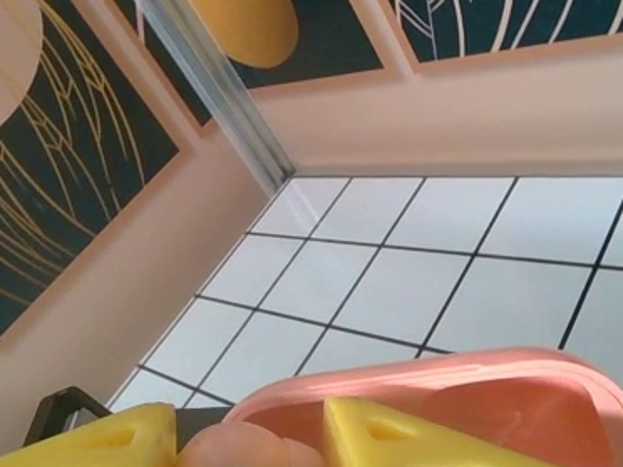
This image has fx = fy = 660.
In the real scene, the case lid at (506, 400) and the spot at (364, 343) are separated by 477 mm, point to point.
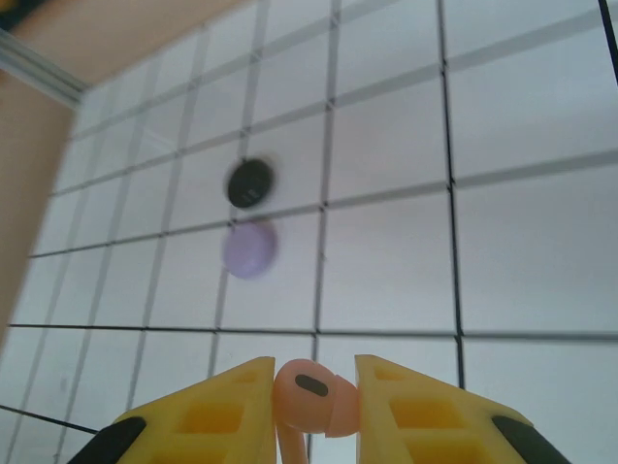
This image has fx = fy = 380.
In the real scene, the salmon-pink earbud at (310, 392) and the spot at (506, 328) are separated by 175 mm, point to point.
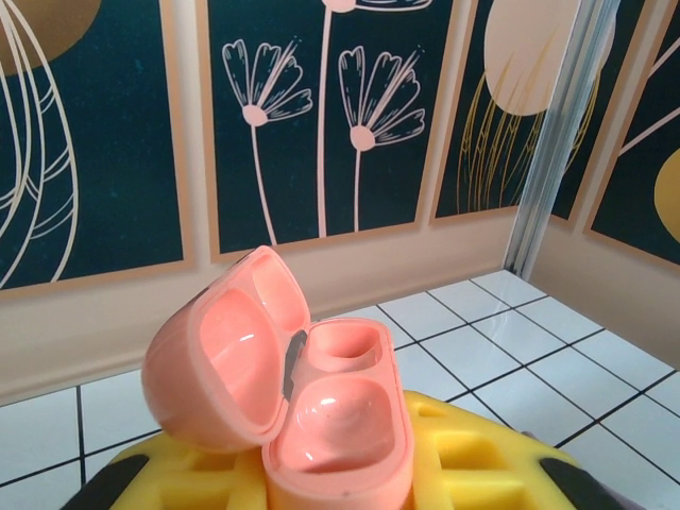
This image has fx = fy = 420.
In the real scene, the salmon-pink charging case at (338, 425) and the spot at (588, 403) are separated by 542 mm, point to point.
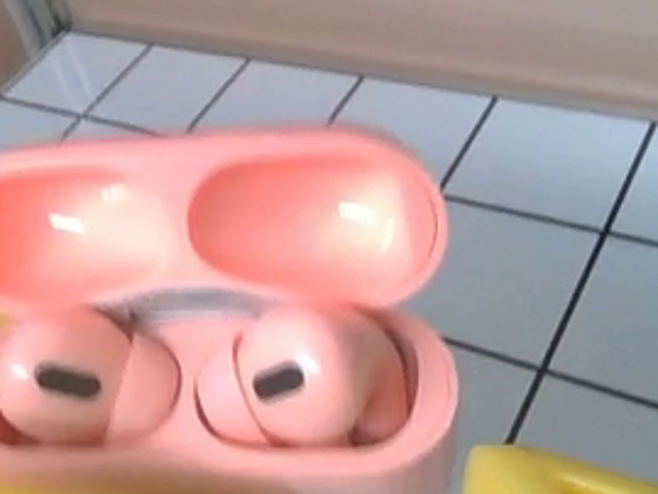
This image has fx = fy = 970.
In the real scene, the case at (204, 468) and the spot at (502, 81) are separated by 605 mm, point to point.
